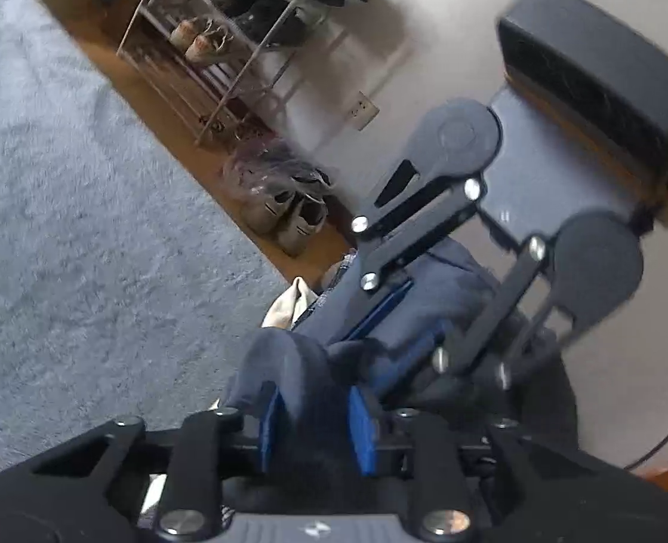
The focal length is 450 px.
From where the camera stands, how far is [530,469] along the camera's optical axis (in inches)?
2.81

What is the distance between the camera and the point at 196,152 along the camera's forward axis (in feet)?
3.686

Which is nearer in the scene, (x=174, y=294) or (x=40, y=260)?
(x=40, y=260)

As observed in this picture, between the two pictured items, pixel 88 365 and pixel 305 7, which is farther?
pixel 305 7

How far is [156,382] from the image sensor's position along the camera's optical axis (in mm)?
228

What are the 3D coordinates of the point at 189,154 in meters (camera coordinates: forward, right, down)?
(1.099, -0.377, -0.310)

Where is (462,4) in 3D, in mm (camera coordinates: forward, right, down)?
(909, 319, -650)

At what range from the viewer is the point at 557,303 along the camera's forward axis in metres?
0.157

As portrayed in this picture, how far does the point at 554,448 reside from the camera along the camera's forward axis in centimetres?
7.9

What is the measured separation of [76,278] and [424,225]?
0.626ft

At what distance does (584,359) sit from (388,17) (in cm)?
112.6

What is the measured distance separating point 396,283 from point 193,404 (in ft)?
0.444

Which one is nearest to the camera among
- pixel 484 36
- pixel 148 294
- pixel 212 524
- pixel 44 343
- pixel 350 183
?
pixel 212 524

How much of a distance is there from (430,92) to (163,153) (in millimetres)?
898

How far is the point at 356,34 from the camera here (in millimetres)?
1059

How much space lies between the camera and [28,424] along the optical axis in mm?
164

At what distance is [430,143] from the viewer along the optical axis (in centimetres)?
18.5

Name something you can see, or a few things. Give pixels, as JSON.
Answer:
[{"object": "wire shoe rack", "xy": [240, 28]}, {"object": "dark navy garment", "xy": [294, 364]}]
